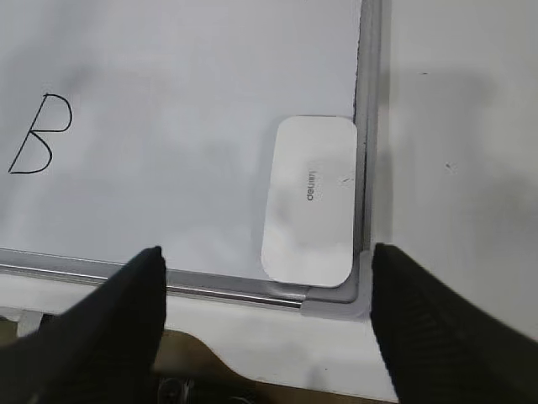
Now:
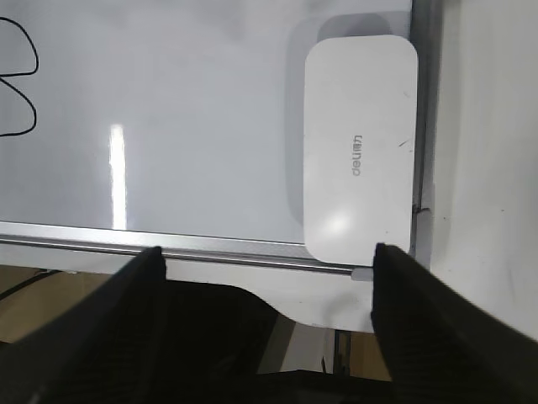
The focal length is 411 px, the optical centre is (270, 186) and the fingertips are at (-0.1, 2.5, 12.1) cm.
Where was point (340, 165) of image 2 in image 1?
[298, 192]
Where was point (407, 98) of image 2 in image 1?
[349, 152]
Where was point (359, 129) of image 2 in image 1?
[314, 165]
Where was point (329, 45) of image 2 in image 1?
[295, 120]
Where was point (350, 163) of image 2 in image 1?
[306, 190]
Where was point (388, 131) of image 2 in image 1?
[335, 171]
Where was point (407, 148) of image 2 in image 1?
[349, 184]
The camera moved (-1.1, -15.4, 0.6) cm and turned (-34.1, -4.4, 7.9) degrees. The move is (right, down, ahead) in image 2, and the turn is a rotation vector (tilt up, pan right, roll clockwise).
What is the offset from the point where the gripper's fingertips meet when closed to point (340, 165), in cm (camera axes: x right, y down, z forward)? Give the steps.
Same point in image 1: (298, 192)
Lens distortion: small
Corrected for the turn = (298, 192) rotated by (34.1, 4.4, -7.9) degrees = (321, -92)
Parallax in y = -92 − 165 = -257 px
Pixels from centre = -92 − 186 = -278 px
Depth = (focal length × move down − pixels from centre × move ahead) ÷ parallax = (411 × (-15.4) − (-278) × 0.6) ÷ (-257) = (-6329.4 − (-166.8)) ÷ (-257) = -6162.6 ÷ (-257) = 24.0 cm
Right of the camera = (x − centre x) × depth ÷ focal length = (340 − 270) × 24.0 ÷ 411 = 4.1 cm
Down from the camera = (y − centre y) × depth ÷ focal length = (165 − 186) × 24.0 ÷ 411 = -1.2 cm
Offset = (right, down, depth) − fingertips = (4.1, -1.2, 24.0) − (-0.1, 2.5, 12.1) = (4.2, -3.7, 11.9) cm
If I closed now, would that point be between the fingertips? no
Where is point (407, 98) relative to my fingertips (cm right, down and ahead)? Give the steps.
Same point in image 1: (349, 152)
Lens distortion: small
Corrected for the turn = (349, 152) rotated by (34.1, 4.4, -7.9) degrees = (384, -167)
Parallax in y = -167 − 98 = -265 px
Pixels from centre = -167 − 186 = -353 px
Depth = (focal length × move down − pixels from centre × move ahead) ÷ parallax = (411 × (-15.4) − (-353) × 0.6) ÷ (-265) = (-6329.4 − (-211.8)) ÷ (-265) = -6117.6 ÷ (-265) = 23.1 cm
Right of the camera = (x − centre x) × depth ÷ focal length = (407 − 270) × 23.1 ÷ 411 = 7.7 cm
Down from the camera = (y − centre y) × depth ÷ focal length = (98 − 186) × 23.1 ÷ 411 = -4.9 cm
Offset = (right, down, depth) − fingertips = (7.7, -4.9, 23.1) − (-0.1, 2.5, 12.1) = (7.8, -7.4, 11.0) cm
If I closed now, would that point be between the fingertips? no
